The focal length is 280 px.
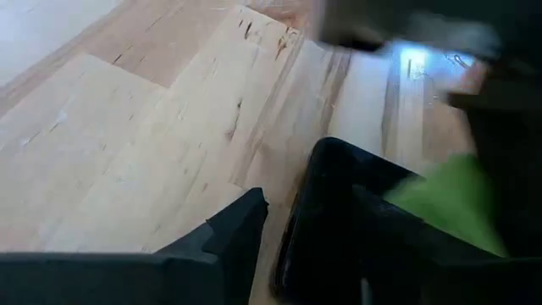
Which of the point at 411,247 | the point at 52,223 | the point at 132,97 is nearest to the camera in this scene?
the point at 411,247

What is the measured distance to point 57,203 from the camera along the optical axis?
93 mm

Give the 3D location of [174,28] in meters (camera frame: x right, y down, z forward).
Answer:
(-0.052, -0.067, 0.144)

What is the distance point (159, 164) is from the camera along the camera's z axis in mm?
108

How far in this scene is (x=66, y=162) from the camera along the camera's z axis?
0.330ft

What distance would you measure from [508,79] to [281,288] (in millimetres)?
103

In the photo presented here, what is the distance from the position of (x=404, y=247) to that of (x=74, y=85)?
0.138 metres

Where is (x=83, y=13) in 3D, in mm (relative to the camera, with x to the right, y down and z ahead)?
(-94, -70, 134)

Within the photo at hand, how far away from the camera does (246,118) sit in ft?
0.424

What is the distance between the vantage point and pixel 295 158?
0.125 m

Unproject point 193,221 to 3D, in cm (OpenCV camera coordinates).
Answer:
(-2.9, 2.4, 10.0)

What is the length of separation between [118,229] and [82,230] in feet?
0.036

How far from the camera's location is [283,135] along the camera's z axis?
0.130 m

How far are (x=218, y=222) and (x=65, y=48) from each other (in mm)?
115

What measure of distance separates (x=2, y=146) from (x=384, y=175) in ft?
0.490

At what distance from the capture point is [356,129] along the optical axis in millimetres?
141

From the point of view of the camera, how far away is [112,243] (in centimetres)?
9.2

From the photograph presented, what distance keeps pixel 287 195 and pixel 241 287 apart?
0.151 ft

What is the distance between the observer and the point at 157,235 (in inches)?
3.78

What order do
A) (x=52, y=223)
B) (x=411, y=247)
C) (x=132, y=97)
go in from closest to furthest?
(x=411, y=247)
(x=52, y=223)
(x=132, y=97)

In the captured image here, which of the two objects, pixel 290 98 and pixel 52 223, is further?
pixel 290 98

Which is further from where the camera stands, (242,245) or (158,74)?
(158,74)
